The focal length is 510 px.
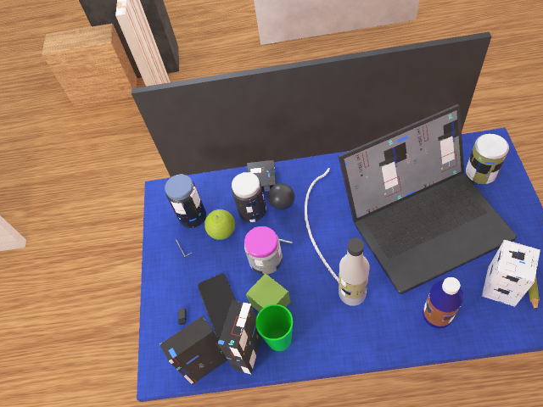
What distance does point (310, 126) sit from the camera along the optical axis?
160.4cm

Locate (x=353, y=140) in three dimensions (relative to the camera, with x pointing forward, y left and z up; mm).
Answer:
(1682, -268, 207)

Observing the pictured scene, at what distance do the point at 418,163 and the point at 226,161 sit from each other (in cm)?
70.2

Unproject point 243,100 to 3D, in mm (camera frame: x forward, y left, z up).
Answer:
(1477, 82, 298)

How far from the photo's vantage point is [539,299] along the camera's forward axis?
1.083 meters

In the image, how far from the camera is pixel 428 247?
1177 mm

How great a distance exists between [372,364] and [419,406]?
0.734 metres

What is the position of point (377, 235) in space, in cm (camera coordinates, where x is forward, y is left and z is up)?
(120.5, -25.0, -7.4)

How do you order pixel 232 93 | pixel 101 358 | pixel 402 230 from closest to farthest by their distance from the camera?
pixel 402 230, pixel 232 93, pixel 101 358

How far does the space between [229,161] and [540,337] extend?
1035 millimetres

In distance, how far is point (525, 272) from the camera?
0.997 m

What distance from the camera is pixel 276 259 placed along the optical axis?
3.786 ft

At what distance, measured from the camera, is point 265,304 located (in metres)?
1.090

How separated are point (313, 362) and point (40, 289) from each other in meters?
1.399

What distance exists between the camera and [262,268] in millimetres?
1161

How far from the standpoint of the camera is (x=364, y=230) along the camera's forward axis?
1.217m

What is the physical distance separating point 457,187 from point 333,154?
0.322m

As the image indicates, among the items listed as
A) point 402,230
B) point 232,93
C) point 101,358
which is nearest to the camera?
point 402,230

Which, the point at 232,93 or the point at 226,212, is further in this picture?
the point at 232,93

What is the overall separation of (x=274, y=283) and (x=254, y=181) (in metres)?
0.243

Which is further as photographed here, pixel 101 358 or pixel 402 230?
pixel 101 358

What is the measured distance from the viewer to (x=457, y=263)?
3.767 ft
